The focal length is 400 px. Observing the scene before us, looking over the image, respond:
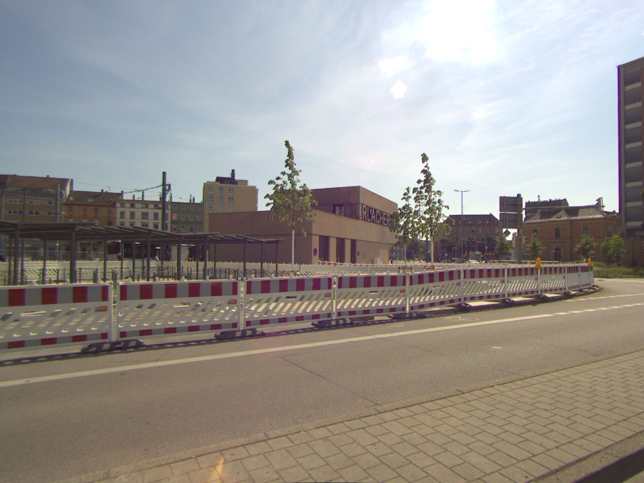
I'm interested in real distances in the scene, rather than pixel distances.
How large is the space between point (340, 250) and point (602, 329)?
25.3m

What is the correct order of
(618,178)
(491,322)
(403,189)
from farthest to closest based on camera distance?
(618,178)
(403,189)
(491,322)

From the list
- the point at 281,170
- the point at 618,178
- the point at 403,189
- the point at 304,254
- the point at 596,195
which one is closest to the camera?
the point at 281,170

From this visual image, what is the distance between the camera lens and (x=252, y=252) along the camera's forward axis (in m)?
29.1

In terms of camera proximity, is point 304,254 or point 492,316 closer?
point 492,316

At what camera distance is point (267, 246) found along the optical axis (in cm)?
2853

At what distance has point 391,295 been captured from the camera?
14.1 m

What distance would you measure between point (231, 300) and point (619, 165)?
88.5 meters

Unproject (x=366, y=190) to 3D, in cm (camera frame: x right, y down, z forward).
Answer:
(415, -464, 3732)

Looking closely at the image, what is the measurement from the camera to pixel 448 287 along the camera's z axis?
625 inches

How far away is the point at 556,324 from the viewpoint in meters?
7.95

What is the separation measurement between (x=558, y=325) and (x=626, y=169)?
3431 inches

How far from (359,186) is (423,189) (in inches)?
728

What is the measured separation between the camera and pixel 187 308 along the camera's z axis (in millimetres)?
11297

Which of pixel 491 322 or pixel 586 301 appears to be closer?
pixel 491 322

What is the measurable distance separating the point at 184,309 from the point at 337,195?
26125 mm

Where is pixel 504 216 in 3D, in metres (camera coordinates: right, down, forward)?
(13.92, -1.87, 30.06)

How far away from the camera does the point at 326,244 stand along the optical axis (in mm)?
29554

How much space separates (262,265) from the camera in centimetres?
2465

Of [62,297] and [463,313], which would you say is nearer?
[62,297]

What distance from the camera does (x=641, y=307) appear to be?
10.6m

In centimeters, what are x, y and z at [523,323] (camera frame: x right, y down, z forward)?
(411, 161, 801)

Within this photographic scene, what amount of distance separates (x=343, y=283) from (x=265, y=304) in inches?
133
